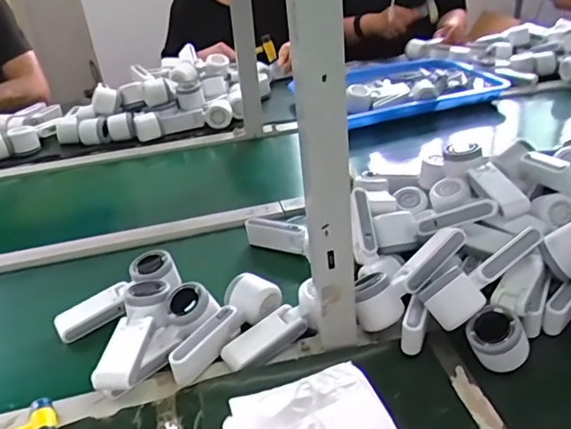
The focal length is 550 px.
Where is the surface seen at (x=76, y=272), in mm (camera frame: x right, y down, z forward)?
(-416, 116, 1116)

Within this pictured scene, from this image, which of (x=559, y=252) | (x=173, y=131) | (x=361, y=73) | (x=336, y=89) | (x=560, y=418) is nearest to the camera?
(x=336, y=89)

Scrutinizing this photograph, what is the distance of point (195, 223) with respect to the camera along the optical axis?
3.185ft

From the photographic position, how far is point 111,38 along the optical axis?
2.32m

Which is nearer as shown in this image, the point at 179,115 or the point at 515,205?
the point at 515,205

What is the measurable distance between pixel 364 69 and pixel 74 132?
2.619 feet

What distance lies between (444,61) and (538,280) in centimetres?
94.4

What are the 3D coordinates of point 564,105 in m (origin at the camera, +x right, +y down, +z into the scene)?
(0.717, -0.279, 1.375)

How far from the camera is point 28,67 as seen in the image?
59.99 inches

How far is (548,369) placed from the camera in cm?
59.8

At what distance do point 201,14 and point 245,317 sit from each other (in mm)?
1294

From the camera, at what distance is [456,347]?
0.63 meters

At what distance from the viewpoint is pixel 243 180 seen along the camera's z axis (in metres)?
1.35

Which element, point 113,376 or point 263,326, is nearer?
point 113,376

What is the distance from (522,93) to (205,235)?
0.81 m

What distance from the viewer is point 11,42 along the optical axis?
1.52 meters

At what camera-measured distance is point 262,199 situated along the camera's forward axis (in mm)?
1354

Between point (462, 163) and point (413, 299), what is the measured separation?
0.25 metres

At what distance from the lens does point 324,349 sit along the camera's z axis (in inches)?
25.43

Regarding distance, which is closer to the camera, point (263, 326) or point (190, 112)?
point (263, 326)

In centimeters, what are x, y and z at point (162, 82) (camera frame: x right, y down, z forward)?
(-28.0, -30.0, 126.3)

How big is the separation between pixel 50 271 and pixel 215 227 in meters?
0.43

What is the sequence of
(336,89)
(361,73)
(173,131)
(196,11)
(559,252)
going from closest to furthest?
1. (336,89)
2. (559,252)
3. (173,131)
4. (361,73)
5. (196,11)
